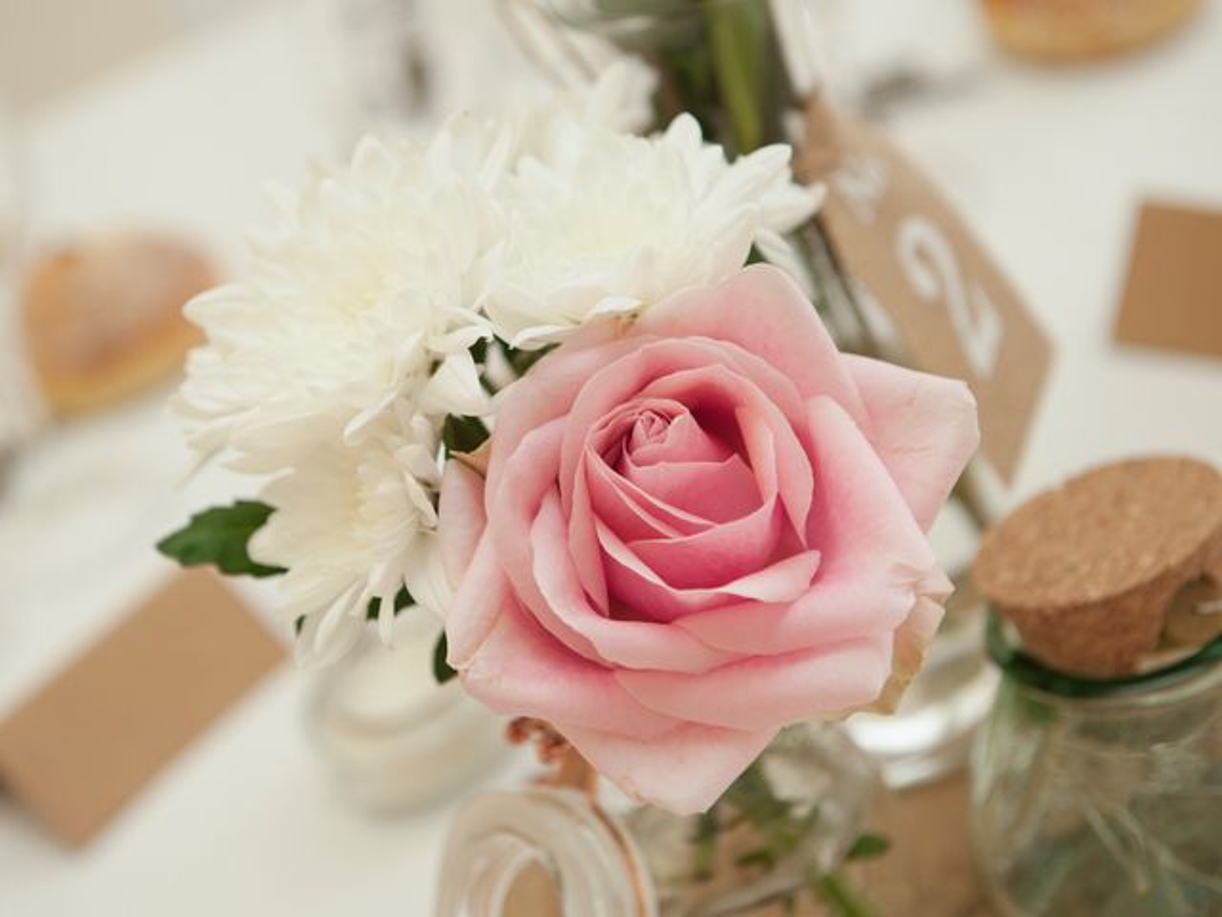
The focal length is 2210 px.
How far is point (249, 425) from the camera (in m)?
0.36
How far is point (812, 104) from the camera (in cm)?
49.4
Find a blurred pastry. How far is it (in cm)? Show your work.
Location: (109, 318)
Endpoints: (37, 383), (191, 247)
Span in the image = √((191 - 37)² + (383 - 247)²) = 205 px
True span ≈ 7.7 cm
Distance = focal length · true span / span in the image = 2210 · 7.7 / 205 = 83.0 cm
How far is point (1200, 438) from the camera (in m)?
0.57
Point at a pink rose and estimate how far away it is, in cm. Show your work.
Location: (701, 537)
Endpoints: (476, 694), (934, 377)
Span in the image = √((934 - 476)² + (694 - 377)²) = 557 px
True span ≈ 8.8 cm
Distance = focal length · true span / span in the image = 2210 · 8.8 / 557 = 34.9 cm
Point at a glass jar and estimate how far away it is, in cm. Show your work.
Location: (401, 725)
Endpoints: (344, 658), (459, 791)
Span in the image = √((459 - 344)² + (791 - 658)²) = 176 px
True span ≈ 4.5 cm
Distance = focal length · true span / span in the image = 2210 · 4.5 / 176 = 56.5 cm
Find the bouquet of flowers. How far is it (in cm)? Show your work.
Location: (579, 440)
Endpoints: (258, 262), (934, 629)
Span in the image = √((934 - 258)² + (629 - 262)²) = 769 px
True span ≈ 12.4 cm
Distance = focal length · true span / span in the image = 2210 · 12.4 / 769 = 35.6 cm
